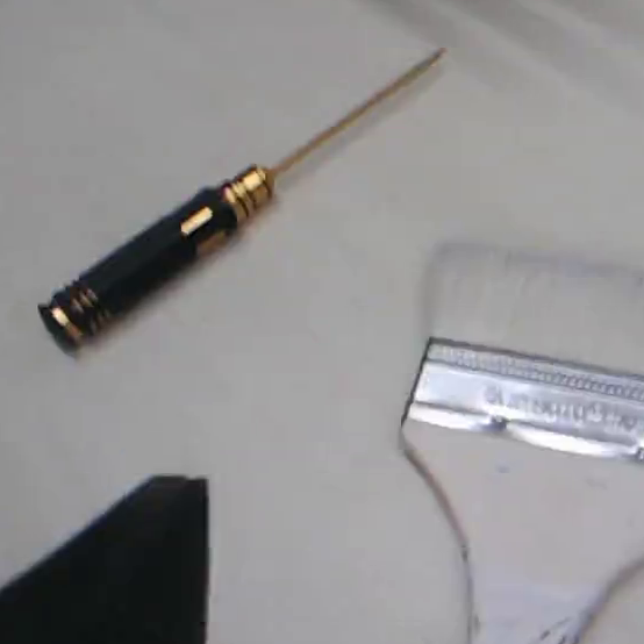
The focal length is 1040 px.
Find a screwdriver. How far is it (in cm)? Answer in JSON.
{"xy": [167, 248], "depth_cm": 33.3}
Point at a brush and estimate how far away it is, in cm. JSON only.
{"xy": [574, 405], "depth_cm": 30.2}
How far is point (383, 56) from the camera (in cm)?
38.9
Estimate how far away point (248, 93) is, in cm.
38.7
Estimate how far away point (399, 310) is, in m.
0.327
